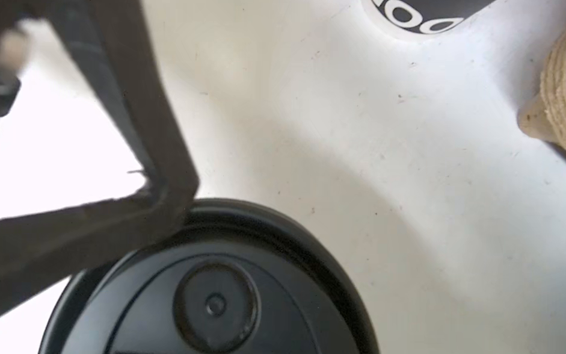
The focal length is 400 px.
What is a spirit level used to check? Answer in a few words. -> whether a surface is level
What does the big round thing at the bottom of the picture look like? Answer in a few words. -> a black plastic lid
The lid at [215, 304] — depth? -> 3.5 in
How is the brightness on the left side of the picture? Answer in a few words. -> very bright, washed out
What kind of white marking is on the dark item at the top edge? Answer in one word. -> letters
